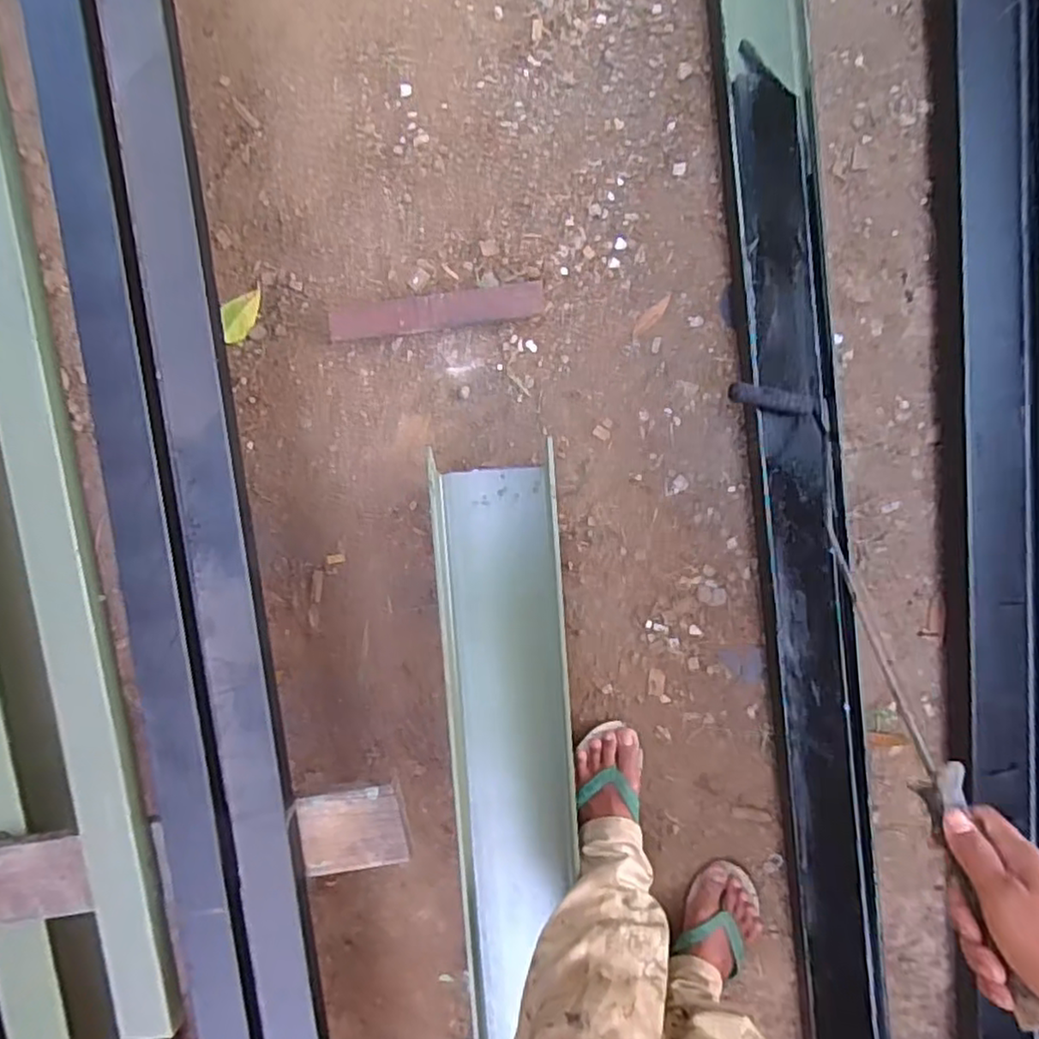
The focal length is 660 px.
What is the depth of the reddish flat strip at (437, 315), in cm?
85.9
